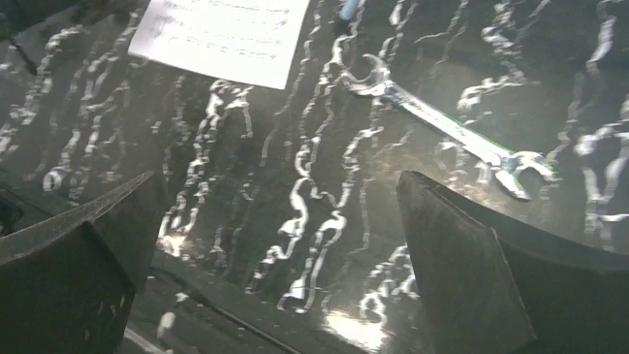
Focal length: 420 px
side shift to align with the silver wrench = Right: 20.8 cm
the silver wrench ahead of fingertips along the approach axis = 13.9 cm
sideways offset of the printed page at (218,29) from fingertips = Left: 8.3 cm
forward distance from the fingertips along the gripper's pointing direction to the printed page at (218,29) = 37.1 cm
